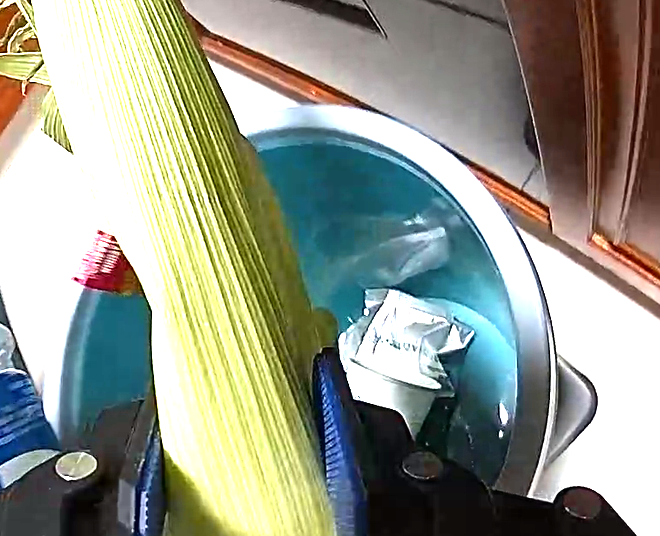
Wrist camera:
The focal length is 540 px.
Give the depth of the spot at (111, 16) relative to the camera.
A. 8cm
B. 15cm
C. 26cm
A
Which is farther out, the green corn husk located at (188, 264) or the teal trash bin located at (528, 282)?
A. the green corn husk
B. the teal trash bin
B
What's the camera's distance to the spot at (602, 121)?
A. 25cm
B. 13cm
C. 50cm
A
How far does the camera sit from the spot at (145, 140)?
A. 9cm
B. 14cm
A
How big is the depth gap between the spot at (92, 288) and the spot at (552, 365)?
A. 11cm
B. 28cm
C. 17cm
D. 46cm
A
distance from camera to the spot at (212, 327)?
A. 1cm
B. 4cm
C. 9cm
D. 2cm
C
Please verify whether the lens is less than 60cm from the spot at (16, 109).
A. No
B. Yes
A
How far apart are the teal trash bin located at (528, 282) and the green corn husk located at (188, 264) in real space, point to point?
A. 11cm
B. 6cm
A
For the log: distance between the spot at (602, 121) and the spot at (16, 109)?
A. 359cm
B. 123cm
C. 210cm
B
